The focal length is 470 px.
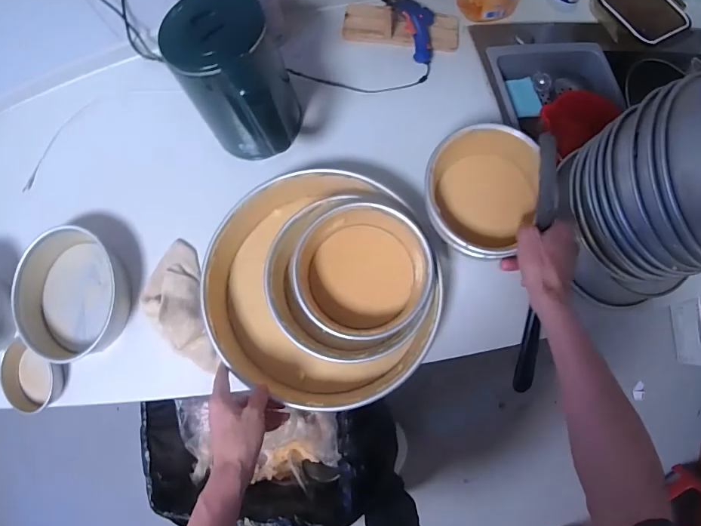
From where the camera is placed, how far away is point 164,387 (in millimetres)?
752

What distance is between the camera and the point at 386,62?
2.385 feet

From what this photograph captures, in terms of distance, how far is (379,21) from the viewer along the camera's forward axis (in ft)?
2.362

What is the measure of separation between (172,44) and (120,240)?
34.7 cm

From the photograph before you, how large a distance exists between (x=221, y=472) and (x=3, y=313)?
0.530 metres

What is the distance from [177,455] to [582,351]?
0.915 m

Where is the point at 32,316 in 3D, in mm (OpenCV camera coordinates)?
(-538, 90, 654)

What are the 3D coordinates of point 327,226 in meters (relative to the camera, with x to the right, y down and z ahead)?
(-0.029, -0.047, 0.589)

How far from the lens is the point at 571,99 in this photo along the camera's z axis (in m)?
0.767

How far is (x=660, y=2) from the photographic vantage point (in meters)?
0.668

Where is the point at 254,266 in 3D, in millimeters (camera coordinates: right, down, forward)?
(-144, 5, 688)

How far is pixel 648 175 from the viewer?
1.304ft

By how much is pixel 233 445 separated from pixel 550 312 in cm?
36.5

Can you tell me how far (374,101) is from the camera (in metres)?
0.718

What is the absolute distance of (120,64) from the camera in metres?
0.763

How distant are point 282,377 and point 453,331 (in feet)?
0.837

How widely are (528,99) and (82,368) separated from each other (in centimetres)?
91.6

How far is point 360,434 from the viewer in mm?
827
